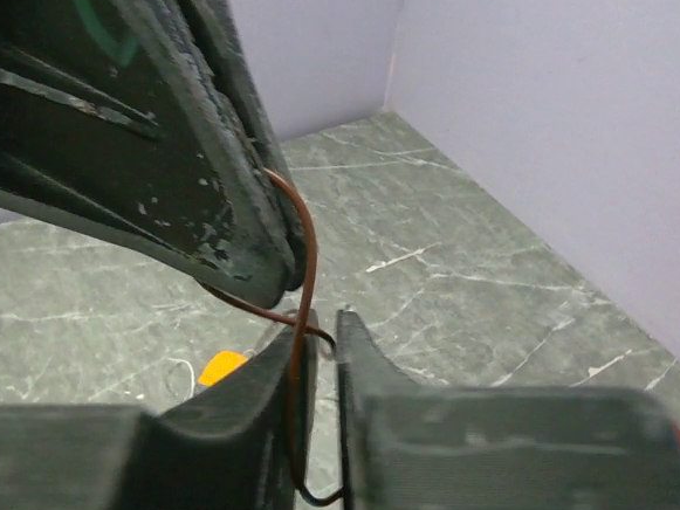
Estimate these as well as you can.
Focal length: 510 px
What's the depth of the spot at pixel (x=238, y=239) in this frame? About 3.7 inches.
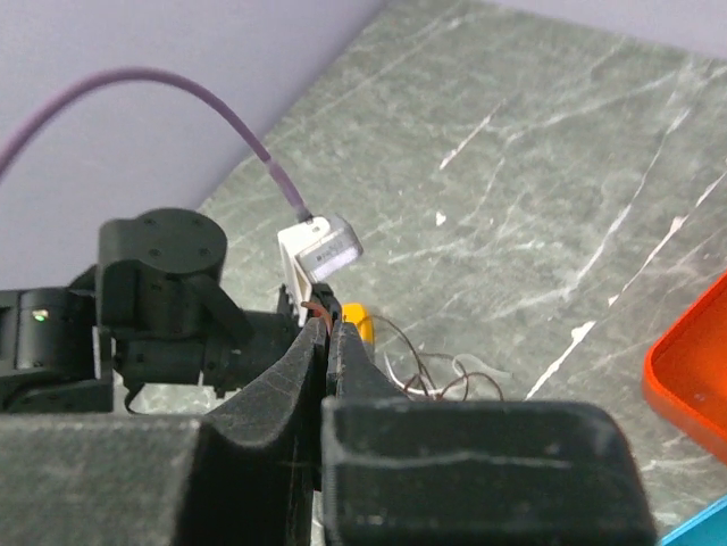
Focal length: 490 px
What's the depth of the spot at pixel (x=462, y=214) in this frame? About 19.7 inches.
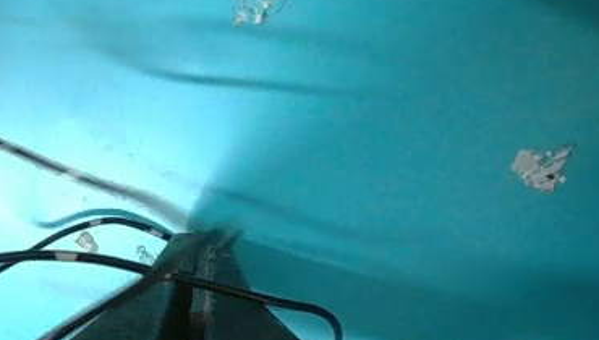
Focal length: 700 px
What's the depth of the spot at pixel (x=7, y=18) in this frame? About 5.4 inches.
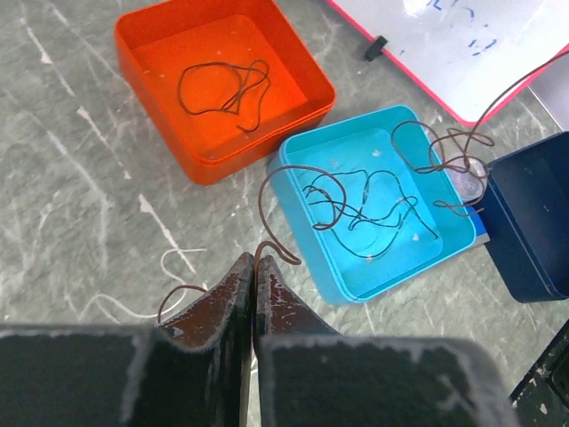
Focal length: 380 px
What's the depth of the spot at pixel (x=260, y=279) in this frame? About 4.4 inches.
